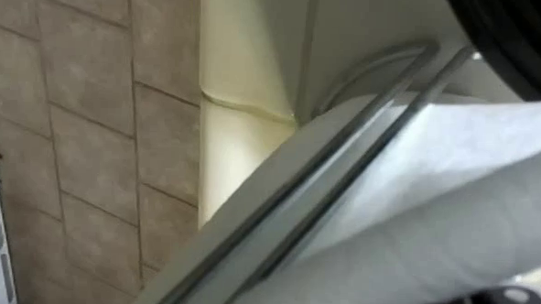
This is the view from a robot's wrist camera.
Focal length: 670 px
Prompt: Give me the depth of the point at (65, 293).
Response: about 237.4 centimeters

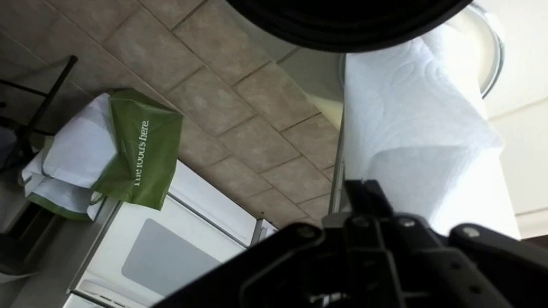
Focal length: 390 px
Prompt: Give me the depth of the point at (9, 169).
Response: about 146.5 centimeters

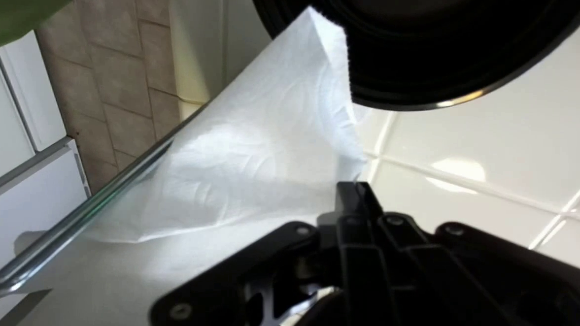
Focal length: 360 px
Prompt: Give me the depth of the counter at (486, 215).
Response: about 32.0 centimeters

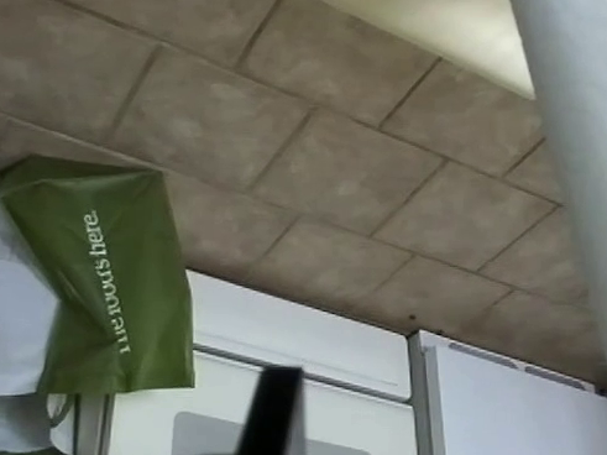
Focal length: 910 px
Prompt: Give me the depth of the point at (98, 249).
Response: about 175.3 centimeters

